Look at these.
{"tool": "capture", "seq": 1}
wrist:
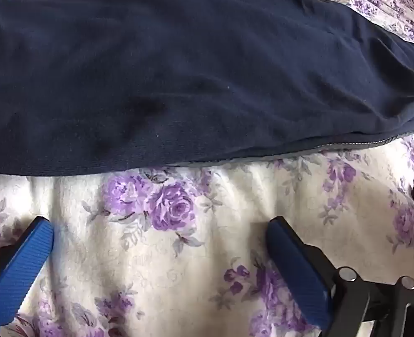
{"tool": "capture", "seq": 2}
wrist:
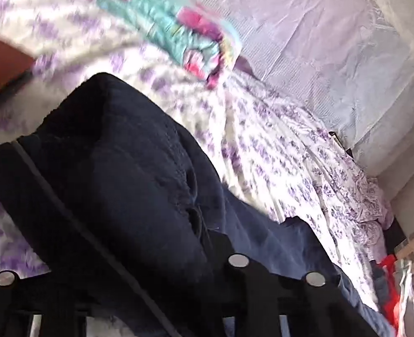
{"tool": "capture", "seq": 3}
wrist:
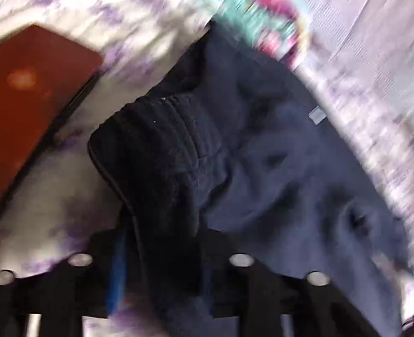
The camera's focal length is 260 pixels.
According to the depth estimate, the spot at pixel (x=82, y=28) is 20 cm from the camera.
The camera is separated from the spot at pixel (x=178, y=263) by 11 cm.
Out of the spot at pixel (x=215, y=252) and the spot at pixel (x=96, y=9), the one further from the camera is the spot at pixel (x=96, y=9).
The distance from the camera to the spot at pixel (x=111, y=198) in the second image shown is 8 cm.
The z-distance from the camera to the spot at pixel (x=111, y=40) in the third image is 21 cm.
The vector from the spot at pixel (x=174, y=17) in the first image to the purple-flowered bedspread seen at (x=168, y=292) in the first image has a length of 18 cm.
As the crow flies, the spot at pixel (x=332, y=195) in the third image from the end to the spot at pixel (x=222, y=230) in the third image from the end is 6 cm.
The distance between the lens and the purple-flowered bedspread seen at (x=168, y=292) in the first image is 9 cm.
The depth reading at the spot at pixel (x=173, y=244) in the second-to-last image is 8 cm.
